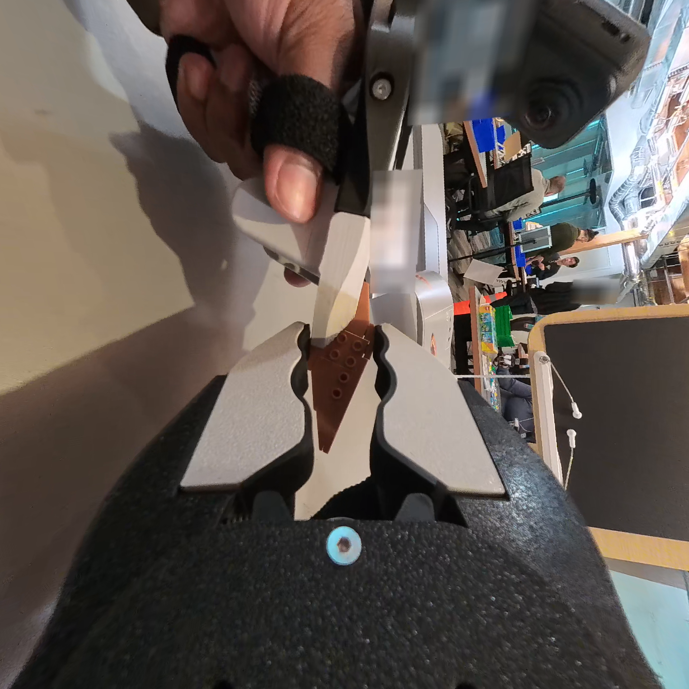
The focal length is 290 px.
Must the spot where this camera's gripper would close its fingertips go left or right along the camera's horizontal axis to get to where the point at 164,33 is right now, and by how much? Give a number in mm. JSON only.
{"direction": "left", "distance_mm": 73}

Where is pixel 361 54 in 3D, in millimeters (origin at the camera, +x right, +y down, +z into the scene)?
(6, -105, 104)

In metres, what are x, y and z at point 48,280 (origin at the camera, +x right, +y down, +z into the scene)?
(-0.118, -0.026, 0.116)

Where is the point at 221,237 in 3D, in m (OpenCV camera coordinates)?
(-0.078, -0.068, 0.183)

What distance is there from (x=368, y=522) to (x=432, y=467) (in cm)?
2.2

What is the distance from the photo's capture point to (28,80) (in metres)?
0.116

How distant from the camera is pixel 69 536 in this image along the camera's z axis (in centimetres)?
11.5

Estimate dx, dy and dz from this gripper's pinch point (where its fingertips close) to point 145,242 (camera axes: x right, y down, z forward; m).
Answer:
(-0.100, -0.043, 0.002)

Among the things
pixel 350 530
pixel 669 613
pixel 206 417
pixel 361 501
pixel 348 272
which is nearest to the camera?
pixel 350 530

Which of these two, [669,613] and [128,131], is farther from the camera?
[669,613]

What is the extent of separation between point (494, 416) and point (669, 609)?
6.899m

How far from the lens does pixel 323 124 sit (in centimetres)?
9.6

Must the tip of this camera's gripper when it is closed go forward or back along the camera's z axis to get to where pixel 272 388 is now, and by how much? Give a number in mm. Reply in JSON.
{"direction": "back", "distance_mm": 56}

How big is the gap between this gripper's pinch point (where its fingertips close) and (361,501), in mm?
189

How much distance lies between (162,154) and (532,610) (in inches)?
8.72

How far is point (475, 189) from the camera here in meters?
3.543

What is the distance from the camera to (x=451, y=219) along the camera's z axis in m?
3.943

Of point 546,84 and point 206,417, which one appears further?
point 546,84

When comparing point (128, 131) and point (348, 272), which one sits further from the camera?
point (128, 131)

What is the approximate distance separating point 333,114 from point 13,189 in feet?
0.408

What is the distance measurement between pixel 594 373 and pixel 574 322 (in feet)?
0.258

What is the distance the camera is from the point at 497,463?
0.069m

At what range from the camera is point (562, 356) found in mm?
439

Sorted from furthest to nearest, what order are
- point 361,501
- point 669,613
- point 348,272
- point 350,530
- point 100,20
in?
1. point 669,613
2. point 361,501
3. point 100,20
4. point 348,272
5. point 350,530

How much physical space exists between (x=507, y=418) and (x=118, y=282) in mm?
2388

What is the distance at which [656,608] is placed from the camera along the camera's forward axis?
4.023 metres

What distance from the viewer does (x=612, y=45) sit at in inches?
4.16
